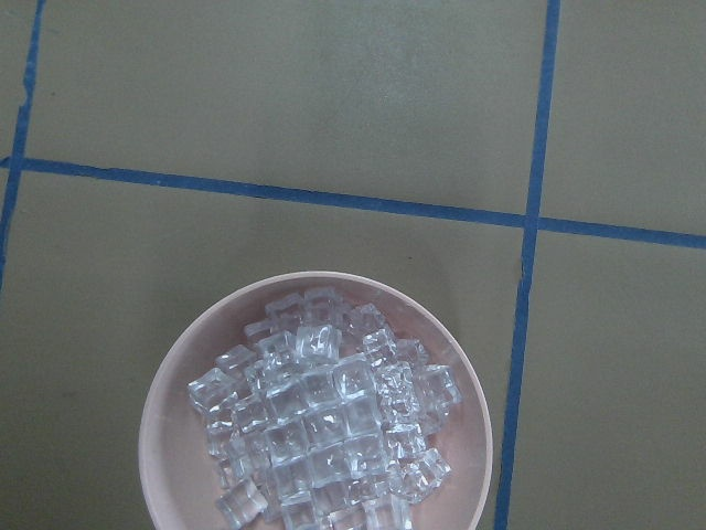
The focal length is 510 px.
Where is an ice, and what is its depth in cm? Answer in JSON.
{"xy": [288, 444], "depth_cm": 33.2}
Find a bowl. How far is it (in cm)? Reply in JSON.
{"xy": [178, 472], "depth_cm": 32.0}
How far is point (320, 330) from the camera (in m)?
0.331
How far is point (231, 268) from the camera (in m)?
0.395
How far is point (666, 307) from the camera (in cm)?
39.3
